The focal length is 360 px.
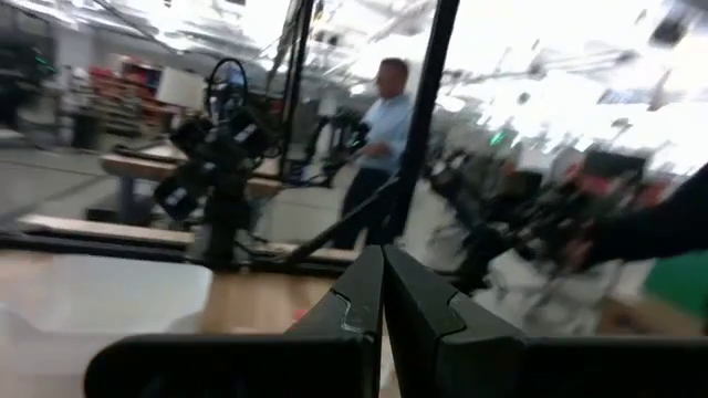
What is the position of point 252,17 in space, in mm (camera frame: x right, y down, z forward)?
(-1168, -2082, 4004)

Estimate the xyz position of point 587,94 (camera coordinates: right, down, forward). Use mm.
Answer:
(2428, -1130, 3724)

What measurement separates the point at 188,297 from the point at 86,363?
0.150m

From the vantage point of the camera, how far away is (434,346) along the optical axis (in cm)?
6.2

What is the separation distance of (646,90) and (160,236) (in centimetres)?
451.5

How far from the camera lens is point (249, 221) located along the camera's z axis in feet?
2.417

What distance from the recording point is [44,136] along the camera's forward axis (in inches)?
179.26

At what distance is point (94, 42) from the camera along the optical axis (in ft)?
14.076

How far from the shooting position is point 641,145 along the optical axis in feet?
11.719

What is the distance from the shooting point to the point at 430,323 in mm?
63

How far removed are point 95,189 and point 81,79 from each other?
145.2 cm

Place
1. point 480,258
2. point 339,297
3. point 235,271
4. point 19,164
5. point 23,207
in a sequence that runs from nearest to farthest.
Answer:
1. point 339,297
2. point 235,271
3. point 480,258
4. point 23,207
5. point 19,164

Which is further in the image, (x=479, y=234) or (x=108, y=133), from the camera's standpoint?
(x=108, y=133)

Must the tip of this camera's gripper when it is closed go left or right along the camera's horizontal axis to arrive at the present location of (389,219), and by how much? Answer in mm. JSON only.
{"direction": "right", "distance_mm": 65}

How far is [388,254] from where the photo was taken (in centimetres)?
9.8

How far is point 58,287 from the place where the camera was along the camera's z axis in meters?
0.462

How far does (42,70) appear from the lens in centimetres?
437.0

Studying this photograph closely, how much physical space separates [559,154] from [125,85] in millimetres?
5155

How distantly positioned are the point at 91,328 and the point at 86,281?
0.213 ft

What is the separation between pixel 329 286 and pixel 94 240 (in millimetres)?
474

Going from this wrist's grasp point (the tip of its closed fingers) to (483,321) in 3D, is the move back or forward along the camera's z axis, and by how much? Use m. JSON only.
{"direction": "back", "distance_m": 0.047}

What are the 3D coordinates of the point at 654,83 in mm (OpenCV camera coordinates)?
(2982, -1189, 3548)

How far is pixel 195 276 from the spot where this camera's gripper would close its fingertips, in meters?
0.489

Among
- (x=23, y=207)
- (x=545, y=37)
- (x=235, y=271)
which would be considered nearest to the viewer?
(x=235, y=271)

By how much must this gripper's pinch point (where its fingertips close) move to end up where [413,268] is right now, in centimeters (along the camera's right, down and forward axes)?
(0.4, -0.3, -2.2)

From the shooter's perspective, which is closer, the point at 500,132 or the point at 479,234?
the point at 479,234

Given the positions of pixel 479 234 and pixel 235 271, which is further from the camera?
pixel 479 234
